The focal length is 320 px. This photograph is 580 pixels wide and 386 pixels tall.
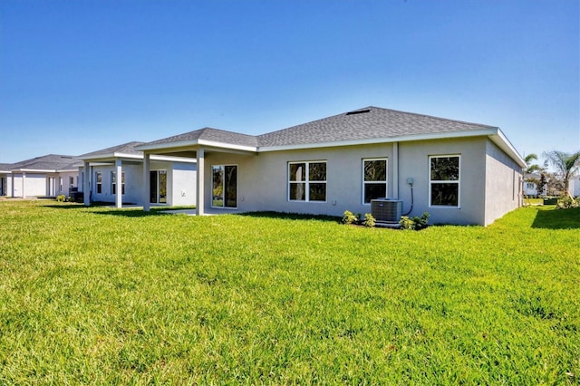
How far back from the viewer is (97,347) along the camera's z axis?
2.70 meters

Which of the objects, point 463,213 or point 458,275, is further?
point 463,213

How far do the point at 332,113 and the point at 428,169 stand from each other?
894cm

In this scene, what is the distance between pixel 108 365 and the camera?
7.98 feet

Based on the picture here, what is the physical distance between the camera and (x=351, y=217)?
34.5 feet

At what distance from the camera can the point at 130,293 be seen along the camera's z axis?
3977mm

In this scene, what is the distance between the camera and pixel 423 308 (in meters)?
3.52

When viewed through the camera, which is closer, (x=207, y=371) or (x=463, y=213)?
(x=207, y=371)

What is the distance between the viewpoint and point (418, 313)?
3395 mm

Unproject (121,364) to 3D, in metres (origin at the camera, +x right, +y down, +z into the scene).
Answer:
(-1.28, 1.31, 2.46)

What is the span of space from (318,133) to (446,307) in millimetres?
10978

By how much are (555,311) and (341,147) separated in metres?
9.32

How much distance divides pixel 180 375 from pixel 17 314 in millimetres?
2227

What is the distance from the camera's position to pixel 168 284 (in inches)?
170

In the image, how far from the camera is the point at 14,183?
36.4 m

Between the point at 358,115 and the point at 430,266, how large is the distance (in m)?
11.2

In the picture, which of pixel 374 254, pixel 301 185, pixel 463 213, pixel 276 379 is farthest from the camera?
pixel 301 185

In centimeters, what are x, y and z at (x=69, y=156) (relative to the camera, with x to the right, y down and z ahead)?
(-2915, -485, 4253)

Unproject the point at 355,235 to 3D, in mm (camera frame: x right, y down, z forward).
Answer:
(1634, 1048, 8008)

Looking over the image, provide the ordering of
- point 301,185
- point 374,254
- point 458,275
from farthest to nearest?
point 301,185, point 374,254, point 458,275

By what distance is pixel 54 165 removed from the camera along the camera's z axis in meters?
32.5

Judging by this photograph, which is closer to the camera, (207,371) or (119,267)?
(207,371)

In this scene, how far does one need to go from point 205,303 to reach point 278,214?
31.7ft
